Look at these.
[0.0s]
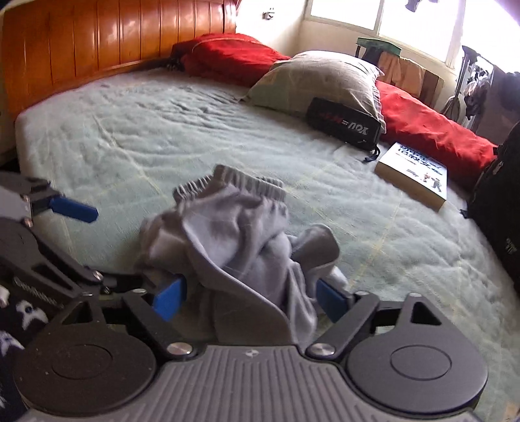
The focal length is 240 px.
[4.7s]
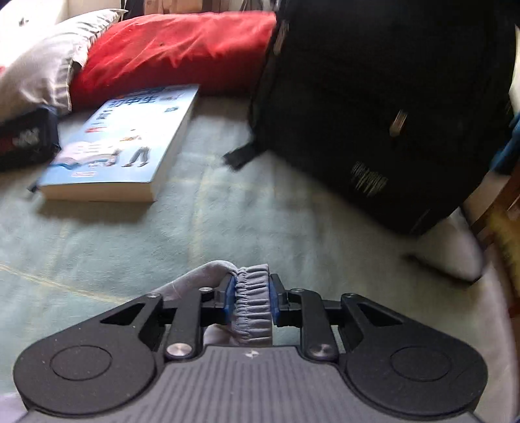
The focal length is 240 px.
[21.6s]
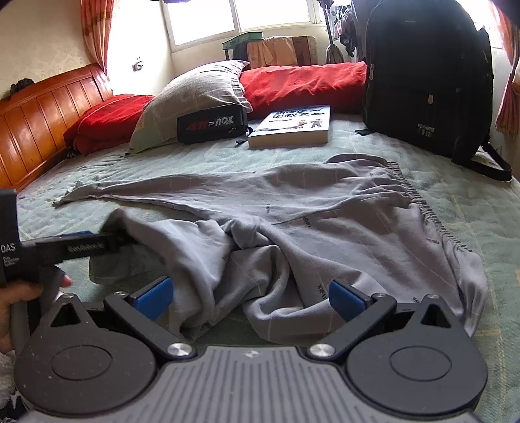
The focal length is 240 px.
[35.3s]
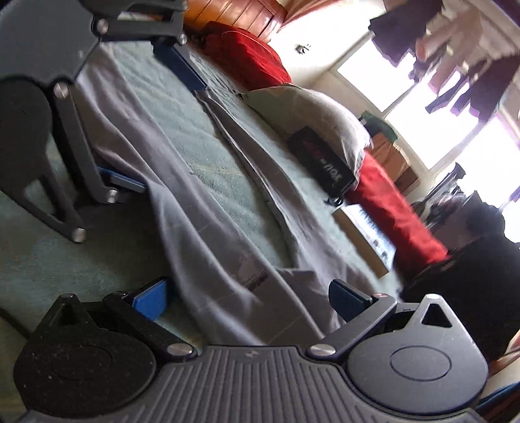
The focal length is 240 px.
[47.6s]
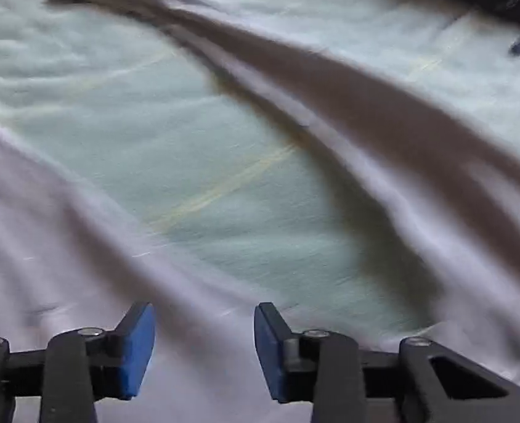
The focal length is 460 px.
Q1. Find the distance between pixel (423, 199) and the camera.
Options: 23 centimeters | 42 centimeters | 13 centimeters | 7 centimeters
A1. 23 centimeters

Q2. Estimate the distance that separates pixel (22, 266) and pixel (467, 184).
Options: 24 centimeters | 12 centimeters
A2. 24 centimeters

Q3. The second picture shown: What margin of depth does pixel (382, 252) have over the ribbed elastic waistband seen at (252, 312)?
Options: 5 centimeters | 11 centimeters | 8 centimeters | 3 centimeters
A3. 11 centimeters

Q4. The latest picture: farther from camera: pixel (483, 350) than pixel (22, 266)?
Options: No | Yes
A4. No

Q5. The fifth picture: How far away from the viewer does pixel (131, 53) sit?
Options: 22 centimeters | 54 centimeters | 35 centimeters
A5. 35 centimeters

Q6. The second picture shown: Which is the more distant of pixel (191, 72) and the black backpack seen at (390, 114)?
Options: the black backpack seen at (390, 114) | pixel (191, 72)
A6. pixel (191, 72)

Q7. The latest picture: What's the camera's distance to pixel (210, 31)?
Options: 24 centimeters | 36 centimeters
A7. 36 centimeters

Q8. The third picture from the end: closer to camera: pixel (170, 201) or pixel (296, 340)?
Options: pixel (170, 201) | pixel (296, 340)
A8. pixel (296, 340)

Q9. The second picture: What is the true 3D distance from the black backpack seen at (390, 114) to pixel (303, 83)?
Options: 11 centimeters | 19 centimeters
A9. 11 centimeters

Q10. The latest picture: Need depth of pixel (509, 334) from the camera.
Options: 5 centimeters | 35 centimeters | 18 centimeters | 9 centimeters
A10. 18 centimeters

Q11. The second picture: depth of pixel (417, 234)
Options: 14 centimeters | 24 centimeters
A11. 24 centimeters

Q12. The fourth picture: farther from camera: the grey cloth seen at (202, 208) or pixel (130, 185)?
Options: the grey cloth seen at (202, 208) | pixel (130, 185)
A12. the grey cloth seen at (202, 208)

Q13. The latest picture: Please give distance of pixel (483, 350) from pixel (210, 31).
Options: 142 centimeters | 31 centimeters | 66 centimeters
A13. 31 centimeters

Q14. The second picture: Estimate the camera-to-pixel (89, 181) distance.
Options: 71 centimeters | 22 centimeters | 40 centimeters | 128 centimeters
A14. 22 centimeters

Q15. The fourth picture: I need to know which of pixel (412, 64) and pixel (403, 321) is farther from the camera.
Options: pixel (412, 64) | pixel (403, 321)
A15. pixel (412, 64)

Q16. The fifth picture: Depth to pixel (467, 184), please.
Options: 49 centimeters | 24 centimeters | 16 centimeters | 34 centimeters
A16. 24 centimeters

